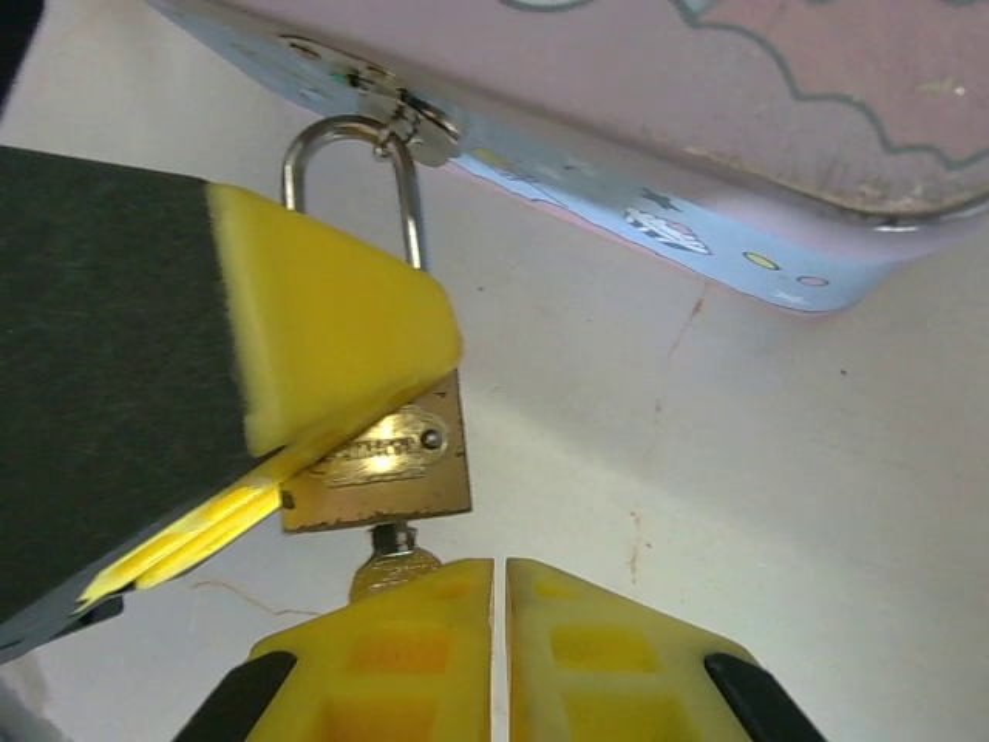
At which pixel can you see the hasp, and how far away, in millimeters? If it isn't there, say "NOT_FOUND".
(407, 121), 106 mm
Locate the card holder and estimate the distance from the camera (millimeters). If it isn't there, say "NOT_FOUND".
NOT_FOUND
